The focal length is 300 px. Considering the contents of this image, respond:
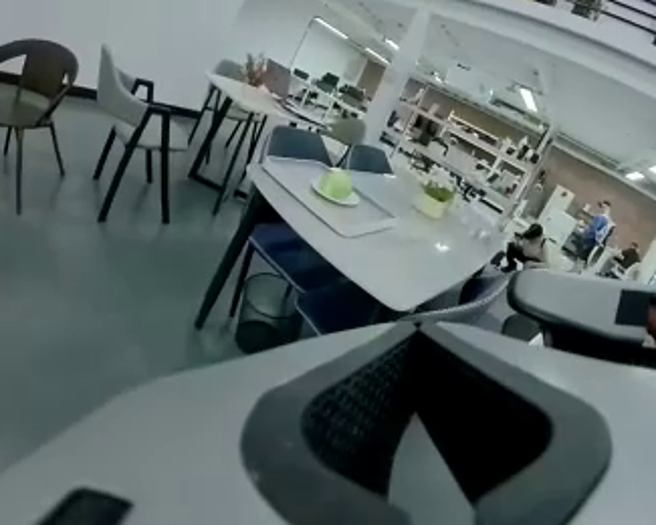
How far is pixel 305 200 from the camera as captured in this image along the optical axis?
83.6cm

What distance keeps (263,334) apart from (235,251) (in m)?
0.377

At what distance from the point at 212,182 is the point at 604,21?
417.4 cm

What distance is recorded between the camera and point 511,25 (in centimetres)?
217.6

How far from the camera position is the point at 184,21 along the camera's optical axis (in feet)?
7.798

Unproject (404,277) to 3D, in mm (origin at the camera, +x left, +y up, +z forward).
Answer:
(-177, -40, 717)

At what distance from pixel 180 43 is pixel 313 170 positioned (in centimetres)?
276.0

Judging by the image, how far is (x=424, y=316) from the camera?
642mm

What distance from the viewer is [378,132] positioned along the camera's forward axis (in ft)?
12.008

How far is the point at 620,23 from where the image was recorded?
5.067ft

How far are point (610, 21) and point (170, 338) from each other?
174.89 inches

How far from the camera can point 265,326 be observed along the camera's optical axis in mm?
1242

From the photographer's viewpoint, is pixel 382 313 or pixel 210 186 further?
pixel 210 186

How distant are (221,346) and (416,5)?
414.8 cm

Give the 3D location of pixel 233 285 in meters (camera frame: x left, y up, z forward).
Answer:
(0.464, -0.120, 1.571)

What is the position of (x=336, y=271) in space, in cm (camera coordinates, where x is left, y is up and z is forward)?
(-3.0, -3.5, 120.1)

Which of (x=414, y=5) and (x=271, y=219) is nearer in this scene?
(x=271, y=219)

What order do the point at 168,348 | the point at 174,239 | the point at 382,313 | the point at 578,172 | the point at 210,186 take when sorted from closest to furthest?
the point at 382,313
the point at 168,348
the point at 174,239
the point at 210,186
the point at 578,172

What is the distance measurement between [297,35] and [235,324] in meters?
6.355

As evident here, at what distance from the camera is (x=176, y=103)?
303.4 centimetres

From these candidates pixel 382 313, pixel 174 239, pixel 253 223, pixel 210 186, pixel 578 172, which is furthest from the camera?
pixel 578 172

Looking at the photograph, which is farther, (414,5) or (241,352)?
(414,5)

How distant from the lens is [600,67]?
1726mm
